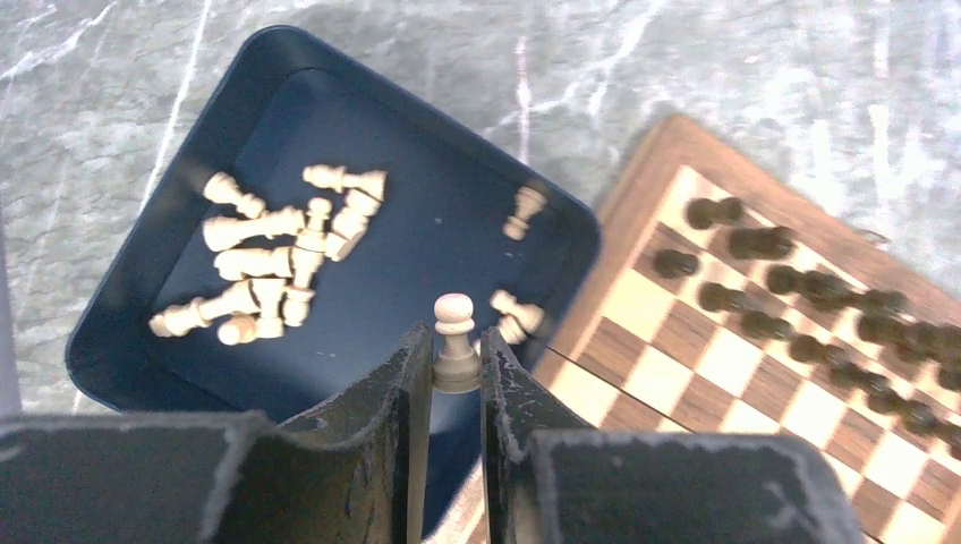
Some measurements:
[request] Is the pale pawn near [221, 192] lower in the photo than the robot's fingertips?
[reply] no
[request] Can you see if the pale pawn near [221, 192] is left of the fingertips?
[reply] yes
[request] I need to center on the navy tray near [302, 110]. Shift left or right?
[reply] left
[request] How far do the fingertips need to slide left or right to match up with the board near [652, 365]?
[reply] right 99 millimeters
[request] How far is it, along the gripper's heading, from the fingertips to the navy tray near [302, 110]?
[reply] 153 millimeters
